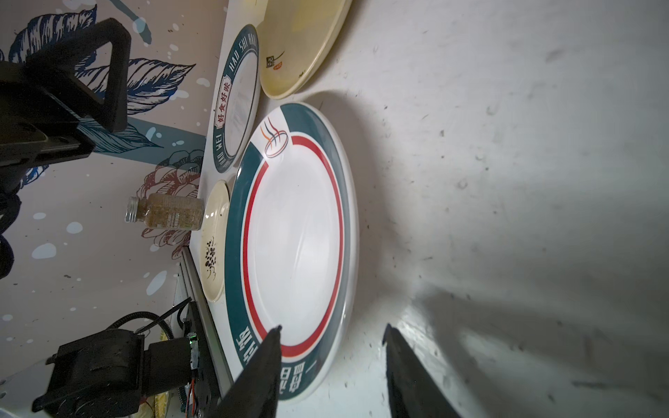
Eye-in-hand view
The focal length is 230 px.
please estimate depth for the spot at (487, 228)
Use centimeters. Leave out the unit. 8.8
Between the large green-rimmed plate seen at (296, 235) and the spot at (263, 238), what's closest to the camera? large green-rimmed plate seen at (296, 235)
What depth would a depth sensor at the camera report for the spot at (565, 253), in centimeters? Leave out the unit. 7.1
Depth estimate for the spot at (509, 106), please. Use centimeters. Leave out the unit. 8.6
what is distance of the spot at (510, 337) to the camera
Use centimeters. Leave out the unit. 8.0
How far is it from the large green-rimmed plate seen at (296, 235) over to the spot at (509, 106), in centimeters? Leave out the unit. 15.0
